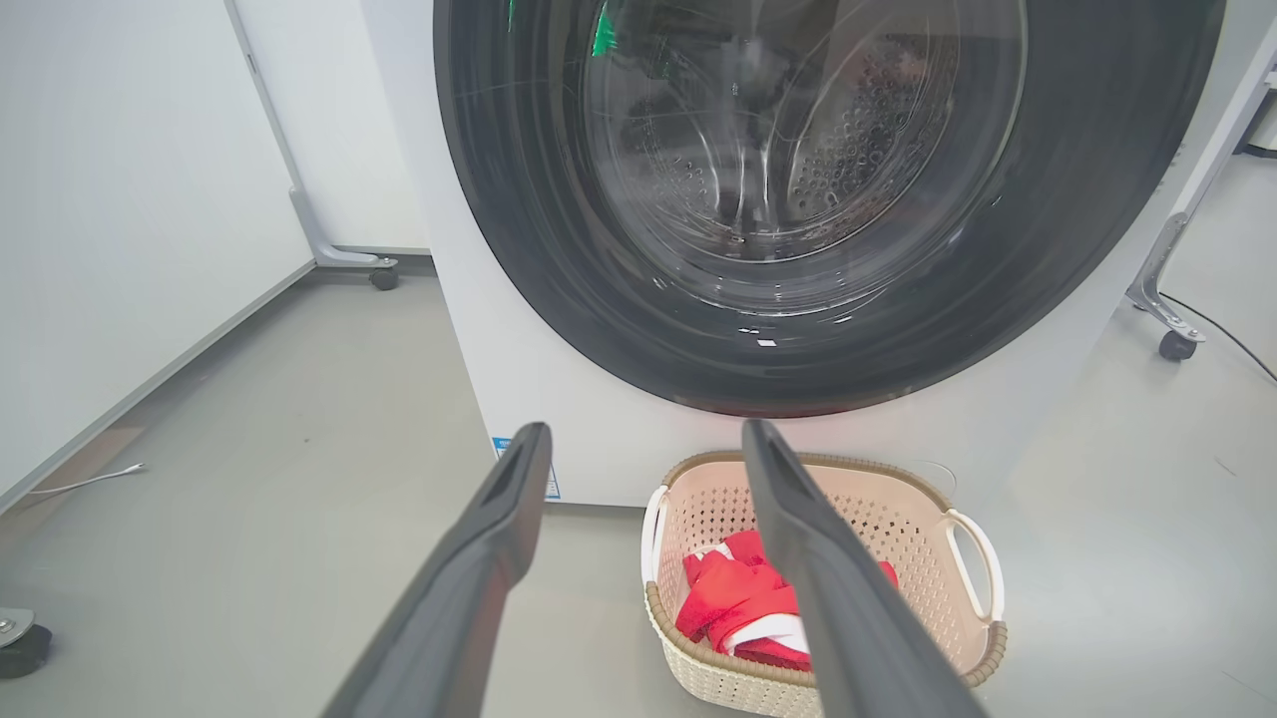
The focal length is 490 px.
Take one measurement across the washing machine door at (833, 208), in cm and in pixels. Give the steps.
True size ≈ 42.9 cm
Edges: (471, 208), (1140, 208)
Size in the image = 1140 − 471 = 669 px
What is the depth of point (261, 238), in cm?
96.8
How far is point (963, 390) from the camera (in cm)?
42.8
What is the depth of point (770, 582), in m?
0.403
